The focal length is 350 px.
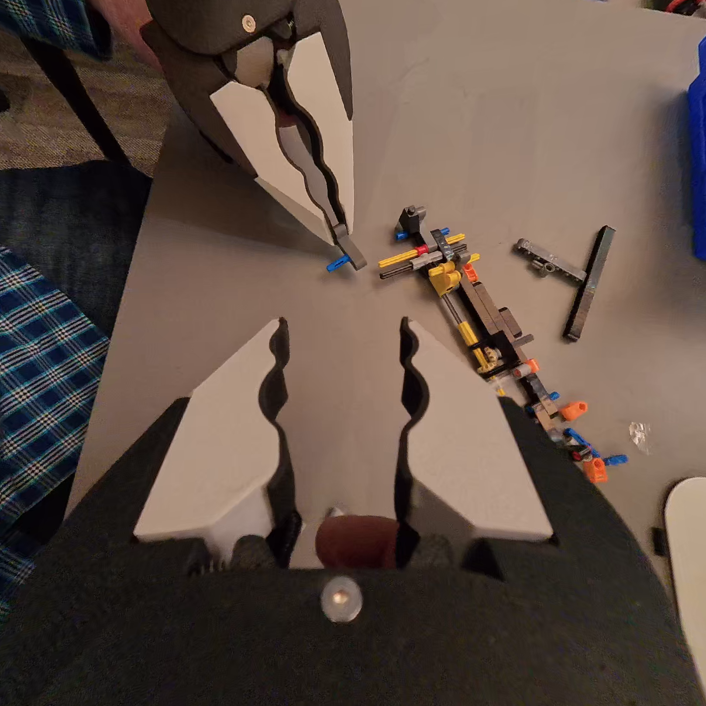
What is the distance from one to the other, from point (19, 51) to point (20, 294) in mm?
1505

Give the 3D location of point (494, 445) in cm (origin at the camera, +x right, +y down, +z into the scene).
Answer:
(3.2, 2.1, 7.9)

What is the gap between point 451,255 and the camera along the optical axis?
250 mm

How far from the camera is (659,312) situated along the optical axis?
0.878 feet

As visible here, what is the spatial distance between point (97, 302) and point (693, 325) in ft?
1.41

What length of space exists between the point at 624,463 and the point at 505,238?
17.2 cm

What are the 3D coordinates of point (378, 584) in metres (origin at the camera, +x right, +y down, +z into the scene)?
(0.004, 0.034, 0.051)

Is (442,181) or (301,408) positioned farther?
(442,181)

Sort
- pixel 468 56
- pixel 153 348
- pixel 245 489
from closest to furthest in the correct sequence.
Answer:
pixel 245 489 < pixel 153 348 < pixel 468 56

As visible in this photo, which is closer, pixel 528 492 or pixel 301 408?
pixel 528 492

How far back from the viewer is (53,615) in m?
0.05

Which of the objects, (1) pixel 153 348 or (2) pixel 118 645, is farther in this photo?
(1) pixel 153 348

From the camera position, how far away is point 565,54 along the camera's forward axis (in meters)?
0.33

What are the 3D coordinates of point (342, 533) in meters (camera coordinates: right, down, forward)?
(-0.005, 0.079, 0.153)

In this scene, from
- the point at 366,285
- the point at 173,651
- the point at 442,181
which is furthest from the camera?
the point at 442,181

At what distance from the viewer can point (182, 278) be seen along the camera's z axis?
23.3 centimetres

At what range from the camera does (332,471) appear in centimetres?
21.1

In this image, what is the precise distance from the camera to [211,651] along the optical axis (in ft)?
0.14

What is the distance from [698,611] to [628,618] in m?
0.25

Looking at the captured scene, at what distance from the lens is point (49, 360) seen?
0.22 m

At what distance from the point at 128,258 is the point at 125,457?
0.23 m

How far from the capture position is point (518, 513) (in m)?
0.07

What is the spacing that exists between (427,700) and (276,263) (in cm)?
23.6
